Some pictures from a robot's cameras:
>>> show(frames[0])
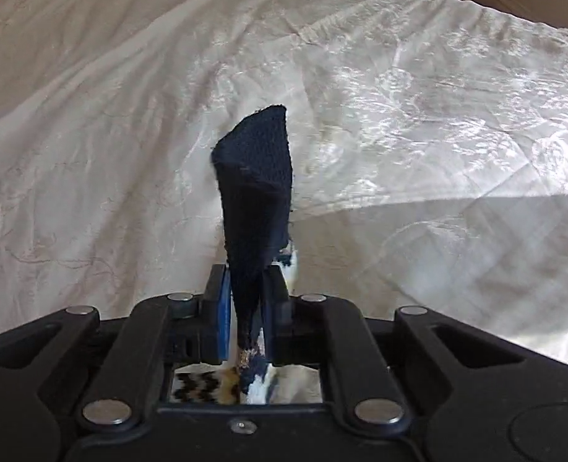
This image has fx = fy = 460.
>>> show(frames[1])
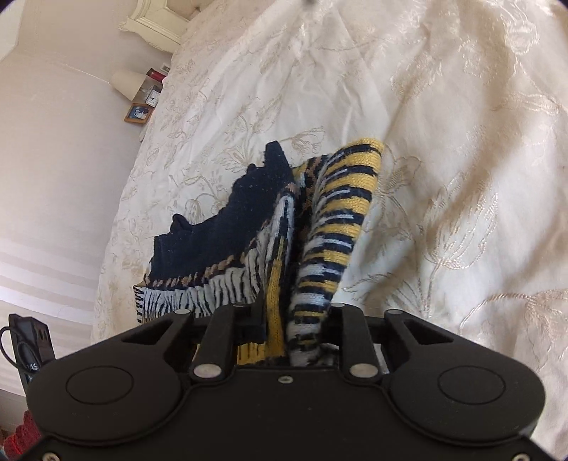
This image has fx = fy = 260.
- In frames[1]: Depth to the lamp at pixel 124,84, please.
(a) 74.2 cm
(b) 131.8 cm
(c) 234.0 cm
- b
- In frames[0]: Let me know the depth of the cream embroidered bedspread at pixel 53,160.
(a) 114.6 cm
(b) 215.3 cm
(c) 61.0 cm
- c
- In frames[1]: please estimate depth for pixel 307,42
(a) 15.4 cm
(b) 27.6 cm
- b
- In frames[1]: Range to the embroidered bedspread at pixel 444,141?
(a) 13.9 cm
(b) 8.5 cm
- a
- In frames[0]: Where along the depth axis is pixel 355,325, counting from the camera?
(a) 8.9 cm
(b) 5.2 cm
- a
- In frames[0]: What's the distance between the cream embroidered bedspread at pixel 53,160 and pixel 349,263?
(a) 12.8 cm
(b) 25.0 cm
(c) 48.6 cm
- c
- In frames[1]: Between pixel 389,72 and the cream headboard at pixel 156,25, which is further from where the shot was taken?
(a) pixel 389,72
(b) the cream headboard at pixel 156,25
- b
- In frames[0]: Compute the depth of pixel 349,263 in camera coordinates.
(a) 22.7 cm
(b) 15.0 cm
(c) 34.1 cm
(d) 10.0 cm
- c
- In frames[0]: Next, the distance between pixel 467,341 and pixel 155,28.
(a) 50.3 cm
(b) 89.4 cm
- b
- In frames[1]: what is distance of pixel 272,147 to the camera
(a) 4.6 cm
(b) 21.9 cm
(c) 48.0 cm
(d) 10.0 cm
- b
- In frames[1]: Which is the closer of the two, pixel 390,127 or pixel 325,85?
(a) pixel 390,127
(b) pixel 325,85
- a
